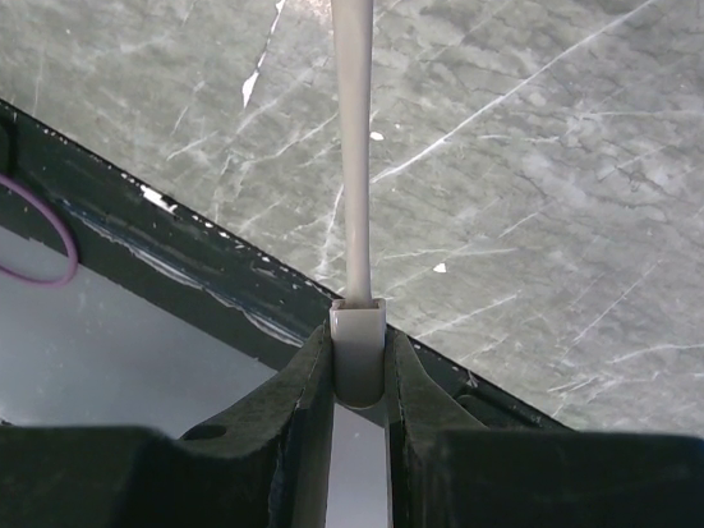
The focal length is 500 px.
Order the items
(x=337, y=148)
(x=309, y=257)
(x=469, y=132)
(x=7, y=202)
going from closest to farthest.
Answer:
1. (x=469, y=132)
2. (x=337, y=148)
3. (x=309, y=257)
4. (x=7, y=202)

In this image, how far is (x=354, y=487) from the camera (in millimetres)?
557

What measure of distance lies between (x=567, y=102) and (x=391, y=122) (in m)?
0.103

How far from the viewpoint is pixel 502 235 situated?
0.336 meters

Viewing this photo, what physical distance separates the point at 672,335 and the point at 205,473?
38.6 cm

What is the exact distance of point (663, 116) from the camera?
26.7 cm

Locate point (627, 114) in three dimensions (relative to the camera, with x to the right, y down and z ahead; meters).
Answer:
(0.154, -0.083, 0.272)

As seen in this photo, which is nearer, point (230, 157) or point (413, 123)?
point (413, 123)

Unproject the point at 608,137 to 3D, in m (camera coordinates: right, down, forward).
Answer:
(0.148, -0.073, 0.282)

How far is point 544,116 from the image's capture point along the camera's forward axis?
286 mm

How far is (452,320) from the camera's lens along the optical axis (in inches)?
15.32

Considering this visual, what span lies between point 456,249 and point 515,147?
0.084m

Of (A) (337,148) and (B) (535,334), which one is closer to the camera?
(A) (337,148)

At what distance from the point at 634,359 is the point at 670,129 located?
0.178m

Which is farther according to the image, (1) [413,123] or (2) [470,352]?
(2) [470,352]

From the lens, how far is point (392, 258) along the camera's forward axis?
372mm

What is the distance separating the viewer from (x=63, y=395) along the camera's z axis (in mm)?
612

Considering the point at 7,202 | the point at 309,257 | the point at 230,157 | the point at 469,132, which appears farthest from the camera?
the point at 7,202

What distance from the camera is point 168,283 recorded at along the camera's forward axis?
44.7 centimetres

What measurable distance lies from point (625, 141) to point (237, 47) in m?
0.238

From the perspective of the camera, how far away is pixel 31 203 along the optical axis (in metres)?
0.435

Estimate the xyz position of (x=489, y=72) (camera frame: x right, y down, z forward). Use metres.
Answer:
(0.078, -0.108, 0.281)

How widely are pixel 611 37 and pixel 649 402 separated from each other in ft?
0.919
